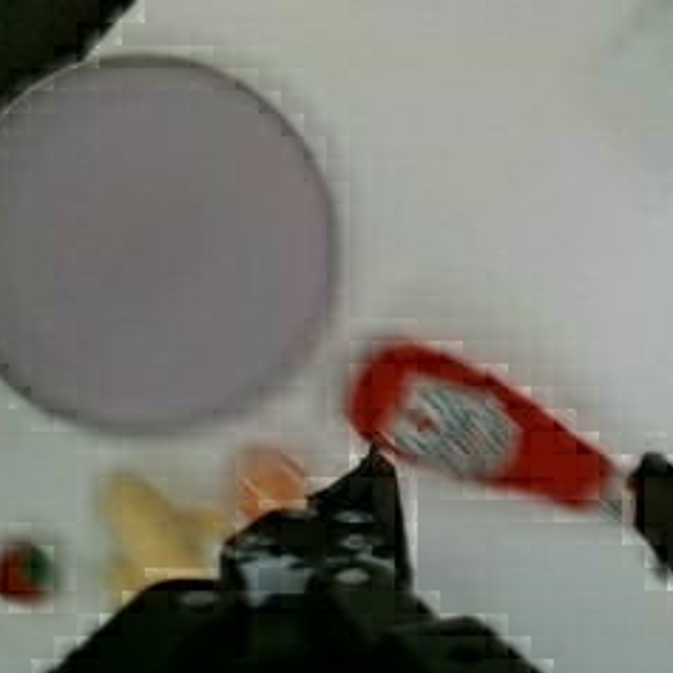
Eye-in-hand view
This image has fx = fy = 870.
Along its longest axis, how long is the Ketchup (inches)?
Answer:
7.1
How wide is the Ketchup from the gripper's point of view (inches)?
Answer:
2.5
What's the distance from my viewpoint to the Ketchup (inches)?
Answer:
21.0
